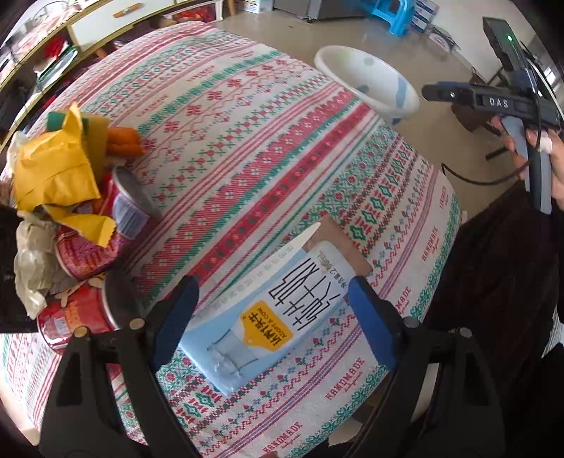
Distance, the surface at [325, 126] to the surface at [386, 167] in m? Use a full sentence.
A straight line from the surface at [325, 126] to the surface at [386, 167] would be 0.074m long.

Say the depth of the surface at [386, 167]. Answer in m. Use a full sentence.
Measured from the camera, the surface at [386, 167] is 0.190m away.

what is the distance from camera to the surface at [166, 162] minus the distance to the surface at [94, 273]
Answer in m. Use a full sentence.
The depth of the surface at [166, 162] exceeds that of the surface at [94, 273] by 0.062m.

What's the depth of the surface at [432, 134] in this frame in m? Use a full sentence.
Along the camera's viewing axis, the surface at [432, 134] is 0.688m out.

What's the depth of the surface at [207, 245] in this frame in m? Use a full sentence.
Seen from the camera, the surface at [207, 245] lies at a depth of 0.153m.

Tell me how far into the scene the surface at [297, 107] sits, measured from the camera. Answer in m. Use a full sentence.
The distance between the camera and the surface at [297, 107] comes out to 0.200m.

